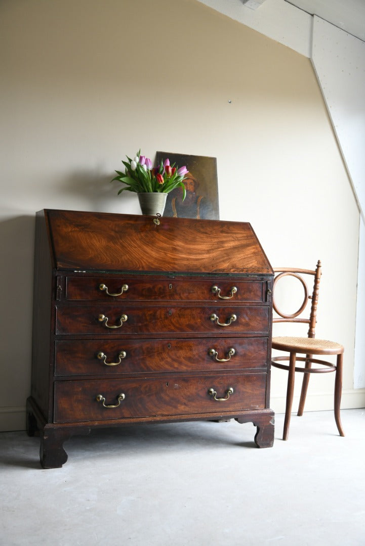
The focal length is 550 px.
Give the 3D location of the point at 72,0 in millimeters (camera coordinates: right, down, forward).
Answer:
(-634, -1567, 3170)

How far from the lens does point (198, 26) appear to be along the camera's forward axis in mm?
3473

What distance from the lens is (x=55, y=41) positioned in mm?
3143

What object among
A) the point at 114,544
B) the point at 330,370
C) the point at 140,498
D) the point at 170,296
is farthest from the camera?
the point at 330,370

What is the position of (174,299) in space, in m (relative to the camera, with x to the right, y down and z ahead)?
(-0.04, 0.13, 2.74)

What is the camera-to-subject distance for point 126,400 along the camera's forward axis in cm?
270

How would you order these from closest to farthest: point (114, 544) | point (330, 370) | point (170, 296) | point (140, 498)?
point (114, 544) → point (140, 498) → point (170, 296) → point (330, 370)

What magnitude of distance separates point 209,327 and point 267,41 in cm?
202

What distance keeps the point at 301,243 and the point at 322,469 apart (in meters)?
1.58

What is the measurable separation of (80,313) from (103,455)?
2.47ft

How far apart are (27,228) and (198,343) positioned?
1175mm

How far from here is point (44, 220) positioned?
278 cm

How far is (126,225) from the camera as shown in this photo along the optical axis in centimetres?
283

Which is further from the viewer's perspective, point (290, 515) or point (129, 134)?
point (129, 134)

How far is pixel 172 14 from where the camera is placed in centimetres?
340

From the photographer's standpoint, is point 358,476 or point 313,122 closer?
point 358,476

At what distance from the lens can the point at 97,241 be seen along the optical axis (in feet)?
8.84

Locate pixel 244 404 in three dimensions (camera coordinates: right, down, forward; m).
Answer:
(0.33, 0.70, 2.92)

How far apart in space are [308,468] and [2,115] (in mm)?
2460

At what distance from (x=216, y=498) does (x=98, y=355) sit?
0.84m

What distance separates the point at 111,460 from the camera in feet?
8.89

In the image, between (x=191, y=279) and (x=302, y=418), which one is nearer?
(x=191, y=279)

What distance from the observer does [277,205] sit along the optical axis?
3689 mm
